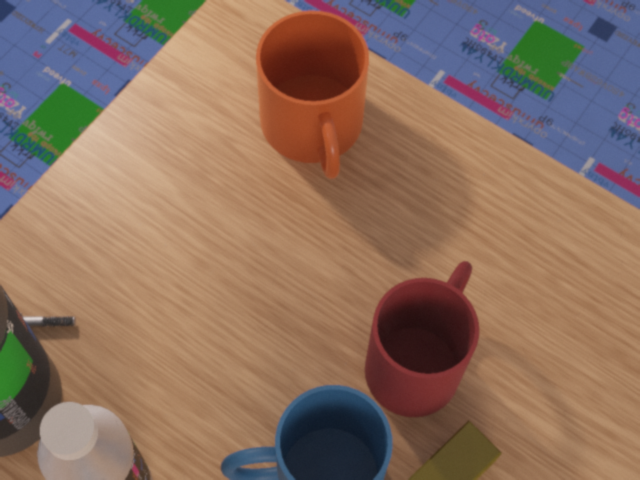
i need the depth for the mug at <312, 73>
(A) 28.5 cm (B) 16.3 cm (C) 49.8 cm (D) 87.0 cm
(D)
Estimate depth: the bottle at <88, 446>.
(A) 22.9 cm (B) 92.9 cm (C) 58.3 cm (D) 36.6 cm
(C)
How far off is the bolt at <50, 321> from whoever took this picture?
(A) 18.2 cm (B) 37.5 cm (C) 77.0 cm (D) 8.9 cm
(C)
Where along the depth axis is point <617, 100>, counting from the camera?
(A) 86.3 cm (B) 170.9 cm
(B)
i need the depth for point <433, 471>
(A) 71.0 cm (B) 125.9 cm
(A)
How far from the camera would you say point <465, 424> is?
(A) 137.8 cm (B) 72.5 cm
(B)
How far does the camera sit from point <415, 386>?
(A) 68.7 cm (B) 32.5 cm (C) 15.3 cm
(A)
